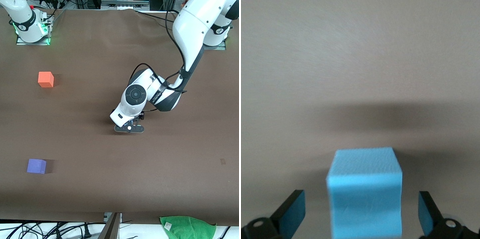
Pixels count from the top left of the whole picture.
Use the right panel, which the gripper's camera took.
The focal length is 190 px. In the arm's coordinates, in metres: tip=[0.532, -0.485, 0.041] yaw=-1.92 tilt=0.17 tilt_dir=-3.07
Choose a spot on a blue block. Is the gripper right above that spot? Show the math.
Blue block: pixel (364, 197)
Spot straight below the gripper: (362, 194)
Gap right in the image: about 0.002 m
Gap up in the image: about 0.011 m
Image right, in the arm's axes = (cos(yaw), sin(yaw)) = (cos(-1.92), sin(-1.92)) = (-0.342, -0.940)
Image up, in the arm's axes = (-sin(yaw), cos(yaw)) = (0.940, -0.342)
Move = gap right * image right + gap up * image up = 0.002 * (-0.342, -0.940) + 0.011 * (0.940, -0.342) = (0.010, -0.006) m
New position = tip + move = (0.532, -0.485) + (0.010, -0.006) = (0.542, -0.491) m
Distance to move = sqrt(0.010^2 + (-0.006)^2) = 0.012 m
Lined up (within 0.02 m)? 0.012 < 0.02, so yes
